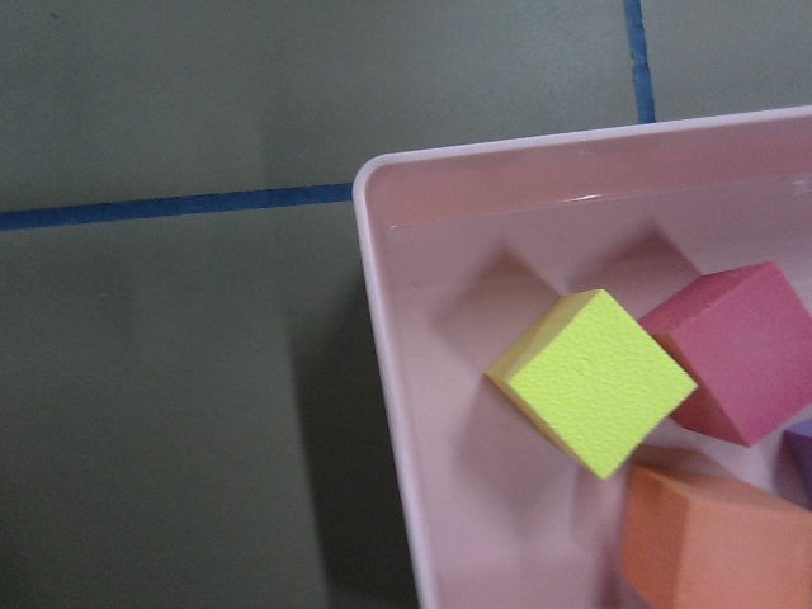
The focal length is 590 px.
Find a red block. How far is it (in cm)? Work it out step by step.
Pixel: (737, 329)
Edges: (710, 274), (764, 434)
Span in the image = sqrt((764 - 710)^2 + (434 - 274)^2) = 169 px
True span ≈ 8.4 cm
Distance = focal length * true span / span in the image = 590 * 8.4 / 169 = 29.3 cm
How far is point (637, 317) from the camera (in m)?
0.330
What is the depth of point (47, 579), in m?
0.318
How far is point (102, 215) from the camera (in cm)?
32.3
